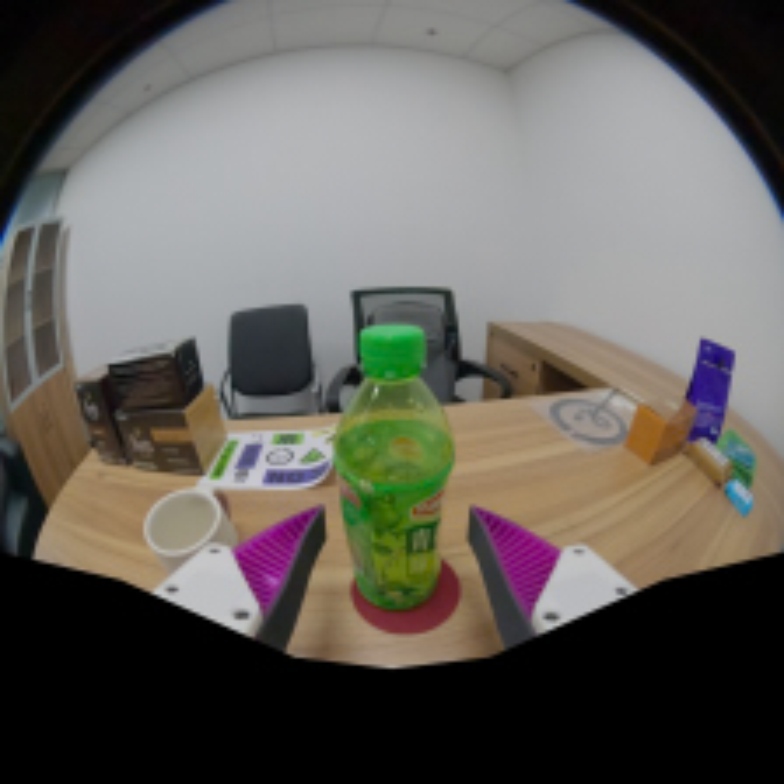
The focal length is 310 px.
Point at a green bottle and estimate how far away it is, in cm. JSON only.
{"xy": [397, 481], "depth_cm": 13.3}
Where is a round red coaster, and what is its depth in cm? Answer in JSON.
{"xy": [404, 621], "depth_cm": 17.9}
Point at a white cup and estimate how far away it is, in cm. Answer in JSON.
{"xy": [183, 523], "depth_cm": 20.1}
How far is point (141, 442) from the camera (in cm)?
30.5
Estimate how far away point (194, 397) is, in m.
0.333
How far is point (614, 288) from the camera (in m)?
0.934
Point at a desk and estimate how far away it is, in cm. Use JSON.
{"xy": [561, 484], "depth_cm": 31.5}
